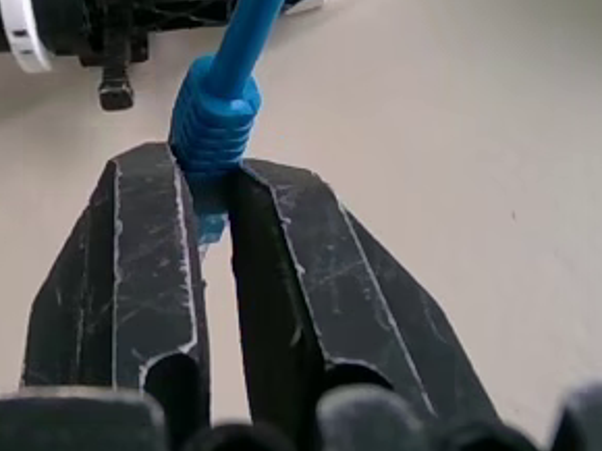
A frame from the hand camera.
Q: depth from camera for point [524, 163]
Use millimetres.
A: ~270 mm.
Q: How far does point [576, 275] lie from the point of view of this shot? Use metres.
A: ~0.247 m.
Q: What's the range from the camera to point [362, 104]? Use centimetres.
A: ~29.6 cm.
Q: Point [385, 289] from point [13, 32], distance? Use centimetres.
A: ~23.8 cm.
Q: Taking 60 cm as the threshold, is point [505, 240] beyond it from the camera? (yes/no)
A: No.
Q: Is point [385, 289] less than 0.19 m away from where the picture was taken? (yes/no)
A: Yes.
